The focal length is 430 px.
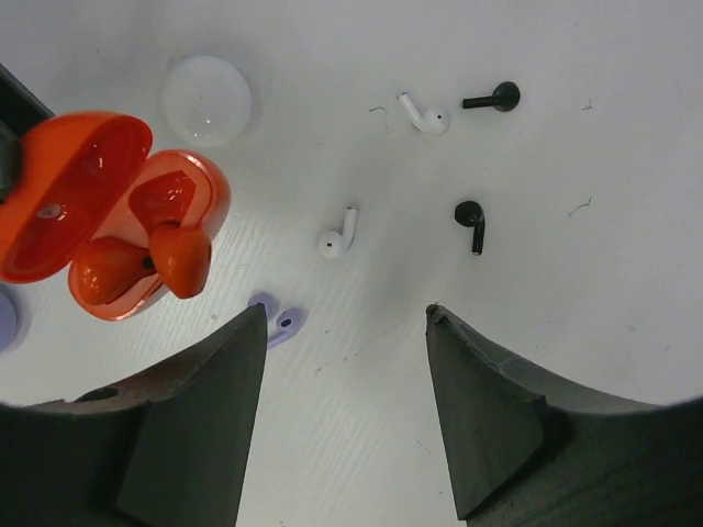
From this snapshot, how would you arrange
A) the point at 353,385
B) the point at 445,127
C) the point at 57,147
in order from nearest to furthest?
the point at 57,147, the point at 445,127, the point at 353,385

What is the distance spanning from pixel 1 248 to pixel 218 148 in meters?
0.178

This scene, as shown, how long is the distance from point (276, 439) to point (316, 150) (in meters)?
0.181

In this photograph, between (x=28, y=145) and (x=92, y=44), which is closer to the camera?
(x=28, y=145)

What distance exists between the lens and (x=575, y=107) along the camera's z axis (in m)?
0.252

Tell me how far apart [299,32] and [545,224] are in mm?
185

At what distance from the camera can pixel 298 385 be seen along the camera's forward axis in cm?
26.7

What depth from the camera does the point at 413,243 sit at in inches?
10.18

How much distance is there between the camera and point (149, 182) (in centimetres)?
10.2

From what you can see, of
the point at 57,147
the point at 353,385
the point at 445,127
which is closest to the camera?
the point at 57,147

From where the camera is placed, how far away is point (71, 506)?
0.166 feet

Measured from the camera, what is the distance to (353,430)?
27.0cm

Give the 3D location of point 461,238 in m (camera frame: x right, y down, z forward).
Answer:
(0.067, -0.016, 0.259)

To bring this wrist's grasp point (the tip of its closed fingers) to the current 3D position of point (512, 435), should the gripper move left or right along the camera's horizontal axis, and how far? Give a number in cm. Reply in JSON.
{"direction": "right", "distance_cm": 2.9}

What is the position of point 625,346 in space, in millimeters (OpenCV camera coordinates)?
(171, 51, 265)

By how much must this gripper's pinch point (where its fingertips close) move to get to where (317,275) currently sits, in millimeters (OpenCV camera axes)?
(-18, -11, 111)

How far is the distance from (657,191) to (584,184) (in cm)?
4.5

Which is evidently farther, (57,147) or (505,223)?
(505,223)

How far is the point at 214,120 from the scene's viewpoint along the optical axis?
242 mm

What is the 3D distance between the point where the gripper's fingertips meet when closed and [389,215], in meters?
0.120

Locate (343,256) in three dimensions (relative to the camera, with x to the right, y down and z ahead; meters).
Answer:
(-0.005, -0.005, 0.260)

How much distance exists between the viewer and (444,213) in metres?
0.257

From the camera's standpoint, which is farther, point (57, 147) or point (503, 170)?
point (503, 170)

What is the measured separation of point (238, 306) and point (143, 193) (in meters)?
0.166

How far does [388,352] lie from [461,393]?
0.163 m

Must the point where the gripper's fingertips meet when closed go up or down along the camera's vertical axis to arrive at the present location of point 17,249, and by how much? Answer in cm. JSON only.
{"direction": "up", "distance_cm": 2.0}

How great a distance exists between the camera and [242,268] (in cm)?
26.0
